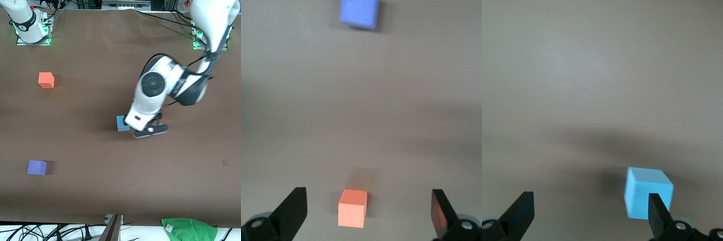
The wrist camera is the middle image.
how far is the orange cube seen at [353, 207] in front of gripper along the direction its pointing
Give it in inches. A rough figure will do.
12

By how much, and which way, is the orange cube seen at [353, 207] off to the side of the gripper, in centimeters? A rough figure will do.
left 6

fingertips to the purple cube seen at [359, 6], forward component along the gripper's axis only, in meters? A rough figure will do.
0.24

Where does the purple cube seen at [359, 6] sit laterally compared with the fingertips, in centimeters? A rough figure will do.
left 3

